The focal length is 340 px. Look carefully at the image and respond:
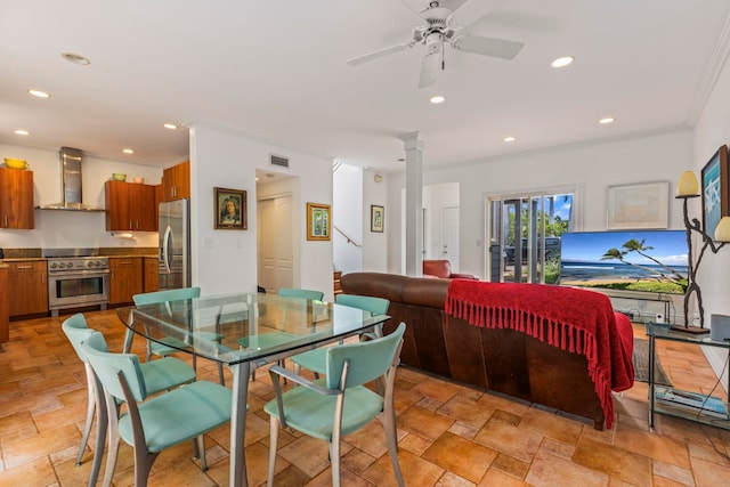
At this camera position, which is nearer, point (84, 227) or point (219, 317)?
point (219, 317)

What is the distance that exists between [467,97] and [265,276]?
4.37 metres

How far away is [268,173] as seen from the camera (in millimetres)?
5105

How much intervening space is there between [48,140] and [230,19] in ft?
14.7

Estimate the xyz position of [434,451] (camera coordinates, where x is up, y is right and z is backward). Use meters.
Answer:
(-1.15, 0.38, -1.89)

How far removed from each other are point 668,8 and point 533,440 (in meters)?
2.77

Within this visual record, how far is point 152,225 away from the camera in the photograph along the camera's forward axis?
595 cm

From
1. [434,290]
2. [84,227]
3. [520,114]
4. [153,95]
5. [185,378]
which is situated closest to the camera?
[185,378]

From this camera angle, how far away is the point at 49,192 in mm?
5281

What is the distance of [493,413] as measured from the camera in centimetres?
228

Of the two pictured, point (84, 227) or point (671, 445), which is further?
point (84, 227)

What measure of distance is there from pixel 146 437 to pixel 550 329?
2084 millimetres

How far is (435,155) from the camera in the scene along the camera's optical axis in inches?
231

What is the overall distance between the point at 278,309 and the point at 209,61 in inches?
80.1

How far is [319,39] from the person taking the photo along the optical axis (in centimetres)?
243

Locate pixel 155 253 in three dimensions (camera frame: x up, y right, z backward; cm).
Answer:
(-19, -388, -634)

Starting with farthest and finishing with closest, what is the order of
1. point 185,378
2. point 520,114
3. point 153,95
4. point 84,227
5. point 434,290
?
point 84,227 → point 520,114 → point 153,95 → point 434,290 → point 185,378

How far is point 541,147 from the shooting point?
5414 mm

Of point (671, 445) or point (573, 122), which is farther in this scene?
point (573, 122)

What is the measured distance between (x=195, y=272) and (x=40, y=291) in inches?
106

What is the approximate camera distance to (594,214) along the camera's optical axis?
5102mm

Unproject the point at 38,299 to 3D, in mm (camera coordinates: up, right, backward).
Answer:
(-792, -4633, -4844)

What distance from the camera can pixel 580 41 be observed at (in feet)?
8.12
